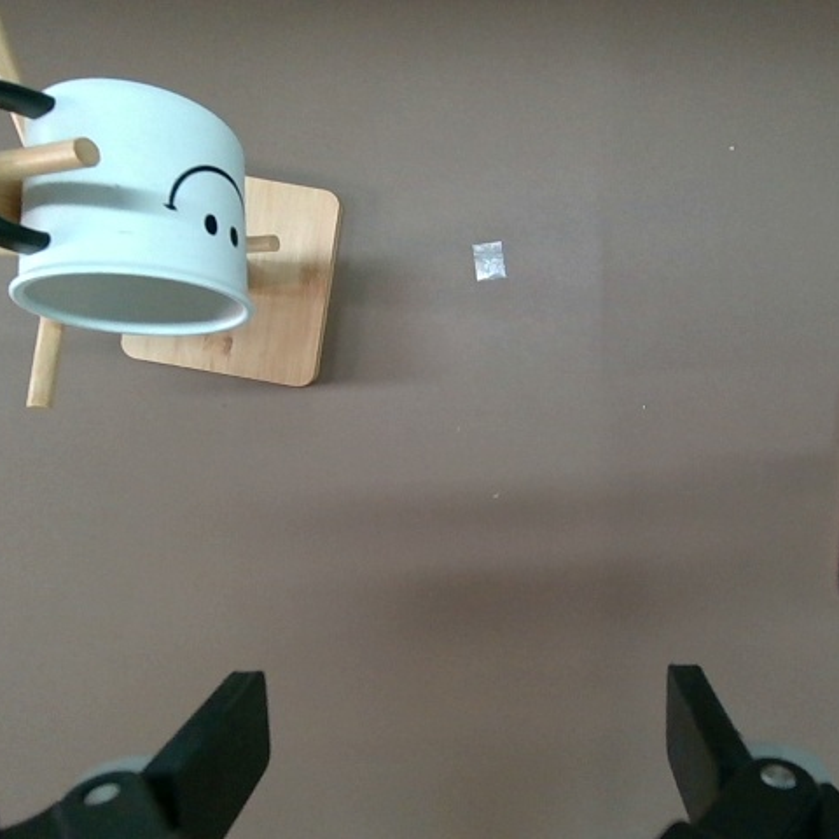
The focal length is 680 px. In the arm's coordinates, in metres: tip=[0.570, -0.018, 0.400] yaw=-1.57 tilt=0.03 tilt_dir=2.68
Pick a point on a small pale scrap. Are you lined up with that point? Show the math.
Small pale scrap: at (486, 254)
Where the gripper would land: (508, 446)
Offset right in the image ≈ -0.016 m
Offset up in the image ≈ 0.159 m
Image right, in the arm's axes = (cos(yaw), sin(yaw)) = (cos(-1.57), sin(-1.57)) = (0.001, -1.000)
Image up, in the arm's axes = (-sin(yaw), cos(yaw)) = (1.000, 0.001)
Move = offset right * image right + offset up * image up = -0.016 * (0.001, -1.000) + 0.159 * (1.000, 0.001) = (0.159, 0.016) m
New position = tip + move = (0.570, -0.018) + (0.159, 0.016) = (0.729, -0.002) m
Distance to move = sqrt(0.159^2 + 0.016^2) = 0.160 m
Lined up (within 0.02 m)? 0.160 >= 0.02, so no
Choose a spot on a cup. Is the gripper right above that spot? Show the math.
Cup: at (130, 243)
Where the gripper would land: (508, 446)
Offset right in the image ≈ -0.144 m
Offset up in the image ≈ 0.125 m
Image right, in the arm's axes = (cos(yaw), sin(yaw)) = (cos(-1.57), sin(-1.57)) = (0.001, -1.000)
Image up, in the arm's axes = (-sin(yaw), cos(yaw)) = (1.000, 0.001)
Move = offset right * image right + offset up * image up = -0.144 * (0.001, -1.000) + 0.125 * (1.000, 0.001) = (0.125, 0.144) m
New position = tip + move = (0.570, -0.018) + (0.125, 0.144) = (0.695, 0.126) m
Distance to move = sqrt(0.125^2 + 0.144^2) = 0.191 m
Lined up (within 0.02 m)? 0.191 >= 0.02, so no
